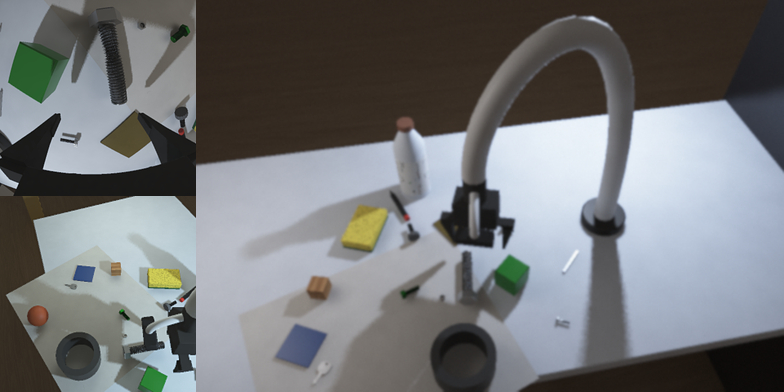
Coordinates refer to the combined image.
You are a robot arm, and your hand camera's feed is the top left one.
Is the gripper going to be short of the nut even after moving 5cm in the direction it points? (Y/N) N
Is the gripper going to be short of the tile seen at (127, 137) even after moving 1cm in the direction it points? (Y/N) Y
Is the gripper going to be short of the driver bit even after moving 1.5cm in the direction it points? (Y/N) Y
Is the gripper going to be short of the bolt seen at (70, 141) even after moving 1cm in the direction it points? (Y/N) Y
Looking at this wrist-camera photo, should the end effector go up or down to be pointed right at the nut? up
